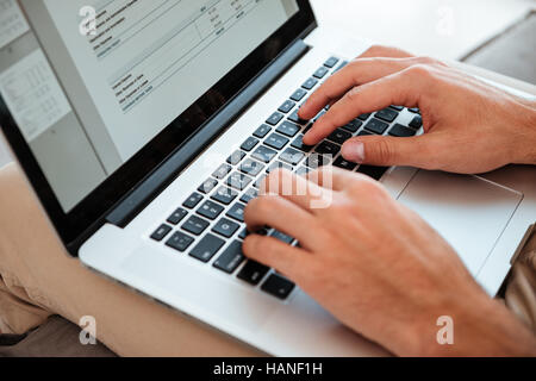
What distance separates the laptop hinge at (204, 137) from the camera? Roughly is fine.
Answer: Depth: 24 in.
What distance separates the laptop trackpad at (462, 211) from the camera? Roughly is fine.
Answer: Depth: 22 in.
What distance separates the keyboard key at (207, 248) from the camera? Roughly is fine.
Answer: Depth: 21 in.
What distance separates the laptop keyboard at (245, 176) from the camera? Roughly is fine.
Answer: Depth: 23 in.
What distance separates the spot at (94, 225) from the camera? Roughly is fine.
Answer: Depth: 21 in.
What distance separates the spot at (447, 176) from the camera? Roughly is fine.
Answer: Depth: 23 in.
